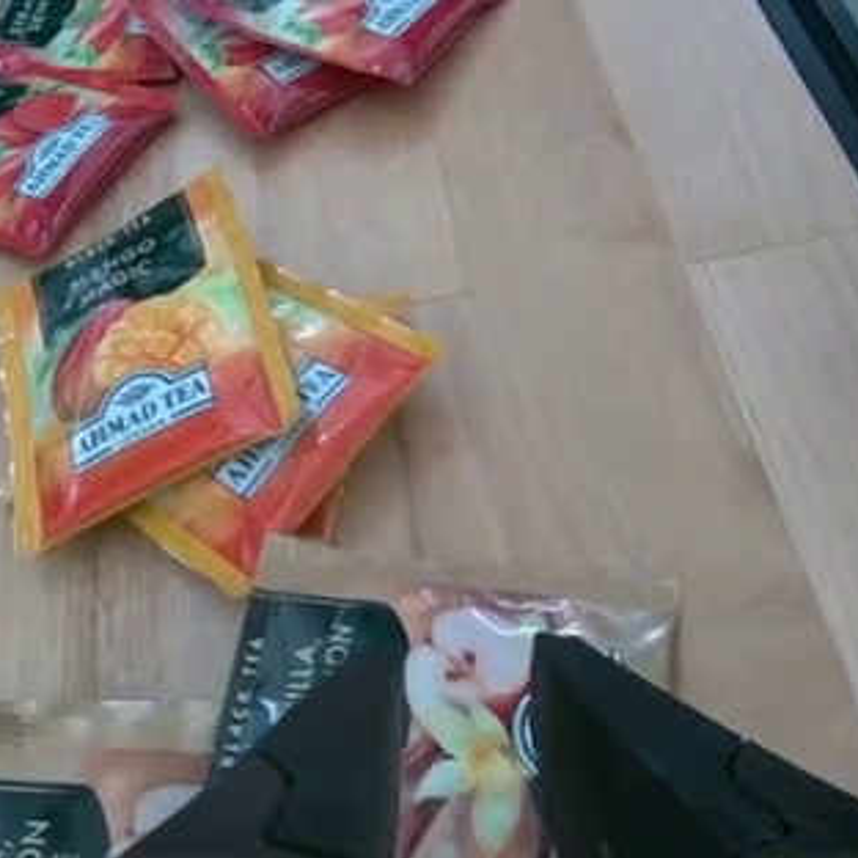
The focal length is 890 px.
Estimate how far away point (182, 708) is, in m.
0.16
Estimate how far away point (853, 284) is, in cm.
18.3
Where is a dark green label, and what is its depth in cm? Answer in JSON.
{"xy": [1, 823], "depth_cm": 15.6}
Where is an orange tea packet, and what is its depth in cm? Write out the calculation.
Location: (361, 358)
Endpoints: (207, 575), (356, 303)
Size in pixels = √((356 - 207)² + (575 - 303)²) = 310 px
Physical size ≈ 6.4 cm
Depth = focal length · physical size / size in pixels = 890 · 6.4 / 310 = 18.4 cm
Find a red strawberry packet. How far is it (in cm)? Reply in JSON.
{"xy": [64, 39], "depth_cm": 26.7}
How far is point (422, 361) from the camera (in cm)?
17.5
